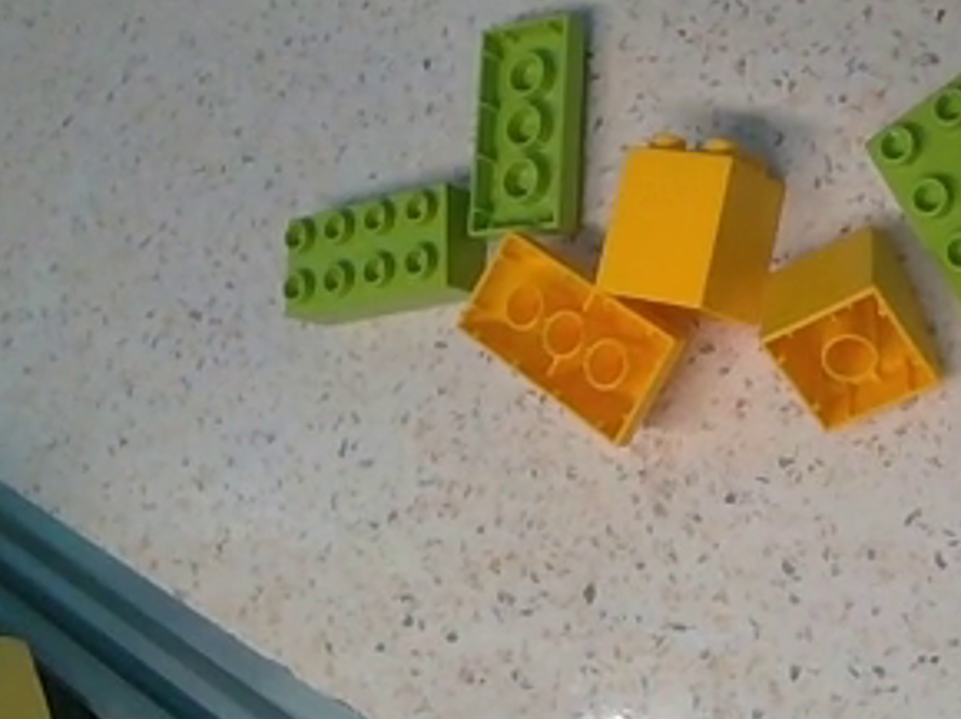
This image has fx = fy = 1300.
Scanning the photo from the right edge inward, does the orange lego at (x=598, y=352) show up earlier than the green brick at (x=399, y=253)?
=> Yes.
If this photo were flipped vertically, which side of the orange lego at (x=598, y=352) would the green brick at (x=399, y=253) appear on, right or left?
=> Left.
